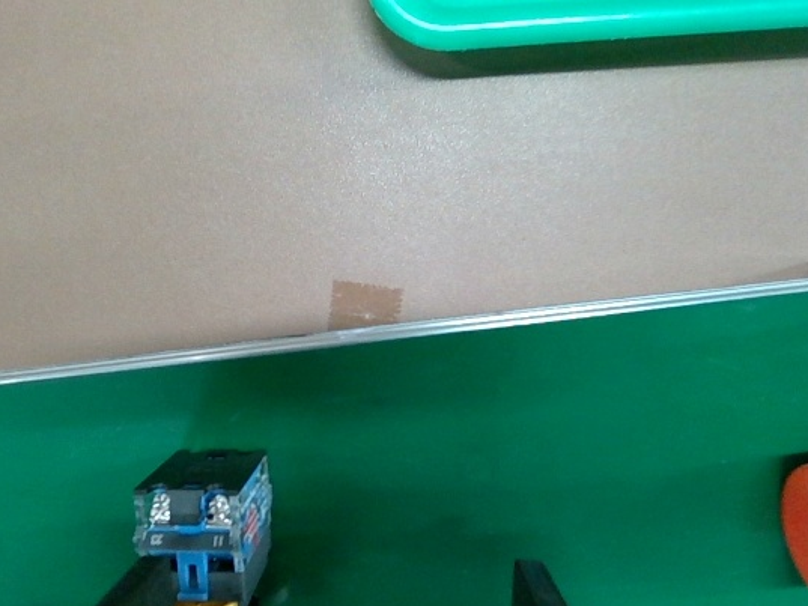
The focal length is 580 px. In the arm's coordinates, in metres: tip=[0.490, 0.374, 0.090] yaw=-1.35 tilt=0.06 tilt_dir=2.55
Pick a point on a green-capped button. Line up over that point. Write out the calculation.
Green-capped button: at (206, 579)
Spot straight below the gripper: (356, 531)
Error right in the picture ≈ -0.039 m
Error up in the picture ≈ 0.001 m
Picture right, in the arm's axes = (cos(yaw), sin(yaw)) = (cos(-1.35), sin(-1.35)) = (0.219, -0.976)
Picture up, in the arm's axes = (-sin(yaw), cos(yaw)) = (0.976, 0.219)
Move = error right × picture right + error up × picture up = -0.039 × (0.219, -0.976) + 0.001 × (0.976, 0.219) = (-0.008, 0.038) m
Target = tip + move = (0.490, 0.374) + (-0.008, 0.038) = (0.482, 0.412) m
Distance to move = √((-0.008)² + 0.038²) = 0.039 m
Already lined up (within 0.02 m)? 0.039 ≥ 0.02, so no
